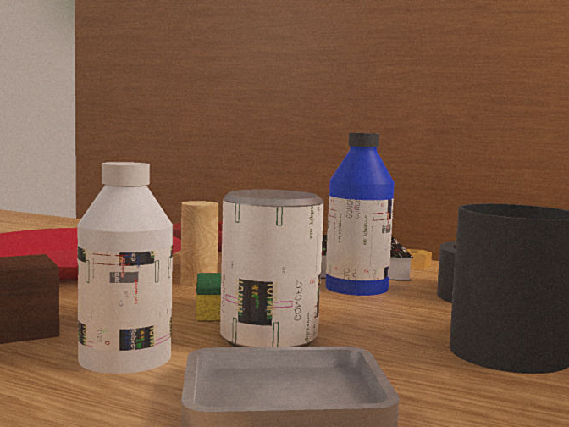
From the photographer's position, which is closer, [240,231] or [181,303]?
[240,231]

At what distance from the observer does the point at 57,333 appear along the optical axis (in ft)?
1.68

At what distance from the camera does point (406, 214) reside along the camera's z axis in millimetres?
1109

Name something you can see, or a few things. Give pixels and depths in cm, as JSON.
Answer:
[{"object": "bottle", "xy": [124, 275], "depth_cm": 43.5}, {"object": "can", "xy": [271, 268], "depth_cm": 47.7}, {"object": "tray", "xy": [286, 386], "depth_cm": 41.9}, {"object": "mug", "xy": [516, 286], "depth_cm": 45.2}]

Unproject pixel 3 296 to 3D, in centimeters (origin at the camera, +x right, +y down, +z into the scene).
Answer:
(-19.6, 5.8, 49.1)

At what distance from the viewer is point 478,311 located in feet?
1.54

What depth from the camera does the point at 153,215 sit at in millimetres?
447

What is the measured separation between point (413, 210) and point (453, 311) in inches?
24.21

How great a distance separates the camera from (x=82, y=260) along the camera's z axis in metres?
0.44

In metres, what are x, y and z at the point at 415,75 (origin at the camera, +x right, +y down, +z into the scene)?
(0.208, -0.219, 1.078)

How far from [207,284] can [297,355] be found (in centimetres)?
14.1

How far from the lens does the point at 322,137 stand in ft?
3.81

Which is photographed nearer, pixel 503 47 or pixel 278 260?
pixel 278 260

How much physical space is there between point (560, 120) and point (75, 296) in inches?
28.61

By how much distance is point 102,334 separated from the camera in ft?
1.45

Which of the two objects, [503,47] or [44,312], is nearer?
[44,312]

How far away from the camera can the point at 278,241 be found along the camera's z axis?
475mm

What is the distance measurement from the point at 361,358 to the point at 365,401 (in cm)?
4.8
